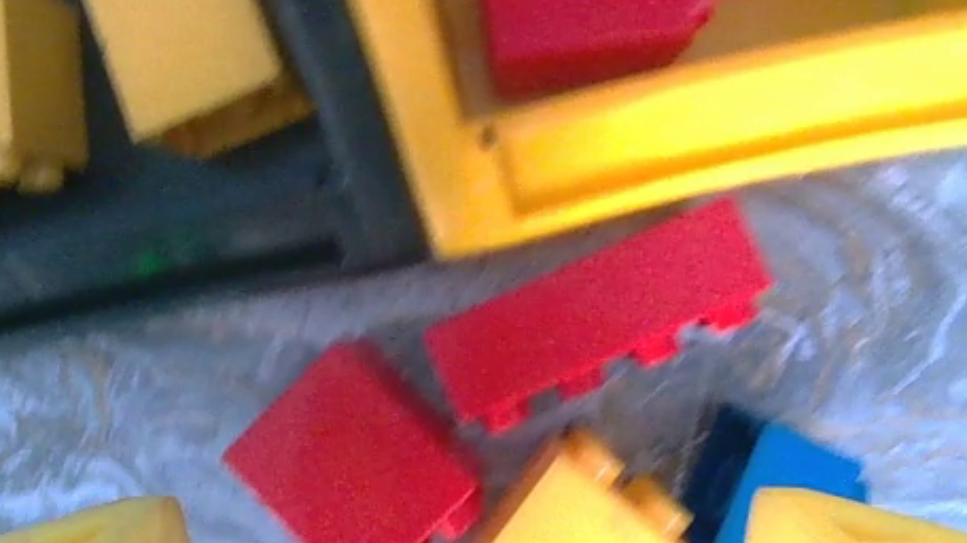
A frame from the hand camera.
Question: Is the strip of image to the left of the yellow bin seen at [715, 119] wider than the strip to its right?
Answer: yes

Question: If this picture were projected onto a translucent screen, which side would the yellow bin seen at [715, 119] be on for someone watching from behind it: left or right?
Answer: left

